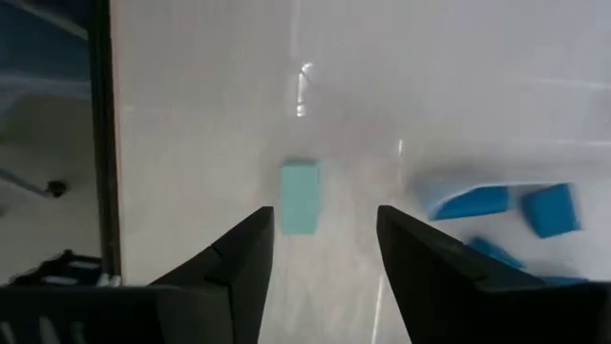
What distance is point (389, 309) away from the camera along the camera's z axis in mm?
295

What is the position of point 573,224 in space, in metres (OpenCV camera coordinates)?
(0.207, 0.040, 0.237)

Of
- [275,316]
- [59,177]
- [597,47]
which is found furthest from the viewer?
[59,177]

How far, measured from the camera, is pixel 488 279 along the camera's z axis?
60 millimetres

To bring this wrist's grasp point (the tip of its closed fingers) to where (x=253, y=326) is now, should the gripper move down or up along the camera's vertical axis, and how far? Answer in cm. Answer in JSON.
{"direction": "down", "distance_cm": 2.0}

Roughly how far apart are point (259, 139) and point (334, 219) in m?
0.098

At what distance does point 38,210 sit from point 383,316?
49.80 inches

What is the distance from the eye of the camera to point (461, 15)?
9.40 inches

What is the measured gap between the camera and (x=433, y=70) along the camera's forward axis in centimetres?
24.9

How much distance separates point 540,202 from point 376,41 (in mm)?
180

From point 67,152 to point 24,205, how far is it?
280mm

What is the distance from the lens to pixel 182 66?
0.265 meters

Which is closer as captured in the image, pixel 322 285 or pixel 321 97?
pixel 321 97

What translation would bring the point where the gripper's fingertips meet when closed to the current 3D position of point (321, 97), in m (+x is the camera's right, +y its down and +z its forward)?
(0.004, -0.080, 0.152)

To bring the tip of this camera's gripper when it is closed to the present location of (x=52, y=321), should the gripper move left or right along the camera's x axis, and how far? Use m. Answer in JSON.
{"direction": "left", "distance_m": 0.039}

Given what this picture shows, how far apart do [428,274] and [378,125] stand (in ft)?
0.660

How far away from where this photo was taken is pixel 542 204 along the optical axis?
0.785ft

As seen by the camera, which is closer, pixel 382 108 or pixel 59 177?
pixel 382 108

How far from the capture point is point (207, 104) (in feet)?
0.887

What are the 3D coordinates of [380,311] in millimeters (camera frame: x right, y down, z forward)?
(73, 134, 297)

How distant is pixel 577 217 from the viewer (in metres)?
0.236

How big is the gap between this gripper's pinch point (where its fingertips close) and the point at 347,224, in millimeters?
177

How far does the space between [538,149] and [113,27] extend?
0.372 m

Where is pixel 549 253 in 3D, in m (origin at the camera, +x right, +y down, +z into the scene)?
(0.216, 0.072, 0.272)

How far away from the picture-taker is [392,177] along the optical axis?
10.61 inches

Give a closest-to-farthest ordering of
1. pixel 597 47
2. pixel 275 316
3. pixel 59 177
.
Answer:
pixel 597 47
pixel 275 316
pixel 59 177
